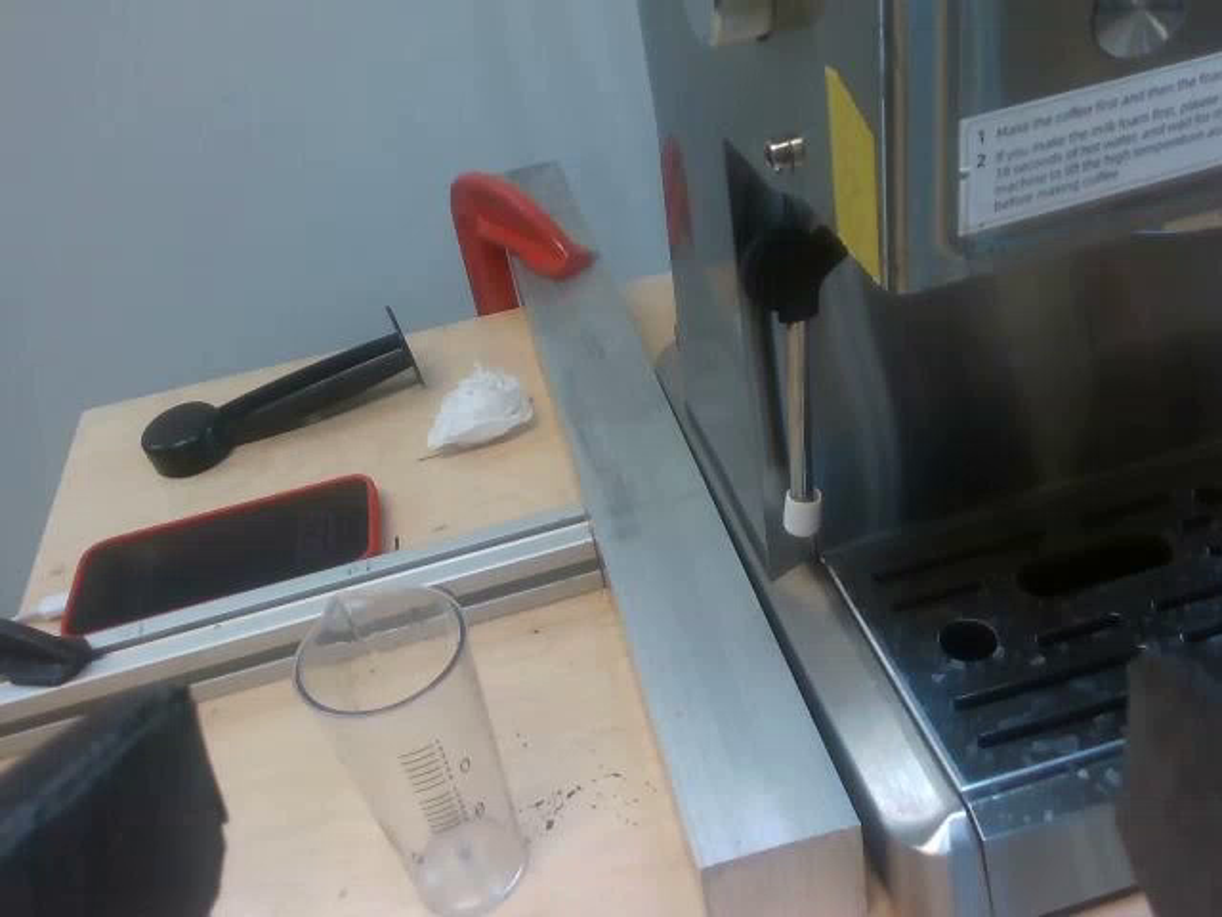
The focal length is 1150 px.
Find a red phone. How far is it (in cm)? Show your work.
Position in the image: (222, 545)
Edges: (70, 593), (380, 510)
Span in the image = sqrt((380 - 70)**2 + (593 - 510)**2) = 321 px
Actual span ~ 14.7 cm
Depth = focal length * actual span / span in the image = 1150 * 14.7 / 321 = 52.7 cm
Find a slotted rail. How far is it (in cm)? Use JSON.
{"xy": [289, 612], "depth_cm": 49.7}
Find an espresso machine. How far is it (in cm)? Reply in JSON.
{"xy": [993, 383], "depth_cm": 40.2}
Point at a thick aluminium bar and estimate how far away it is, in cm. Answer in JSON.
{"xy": [650, 535], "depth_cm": 46.1}
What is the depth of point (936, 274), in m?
0.24
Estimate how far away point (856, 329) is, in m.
0.38
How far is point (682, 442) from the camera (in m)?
0.51
